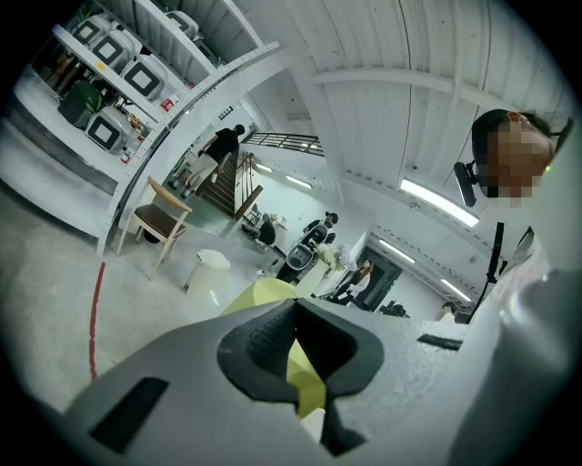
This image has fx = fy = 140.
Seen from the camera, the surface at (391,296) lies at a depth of 445.9 cm.
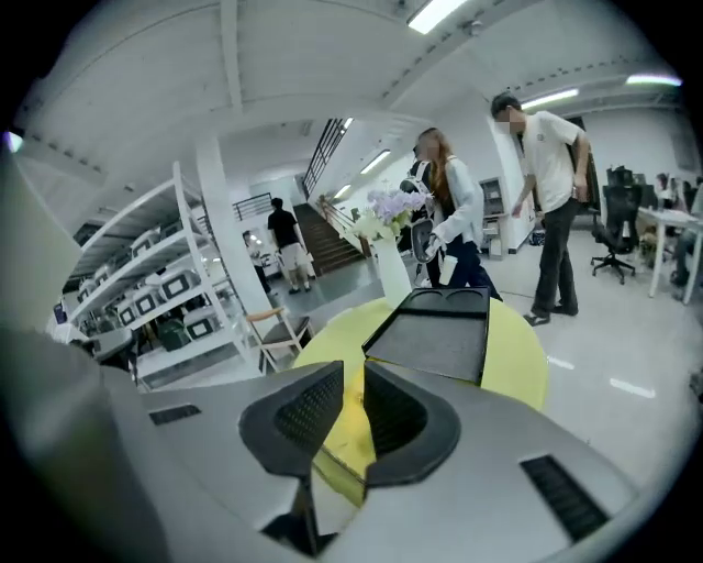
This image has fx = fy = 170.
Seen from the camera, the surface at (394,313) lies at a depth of 39.7 cm.
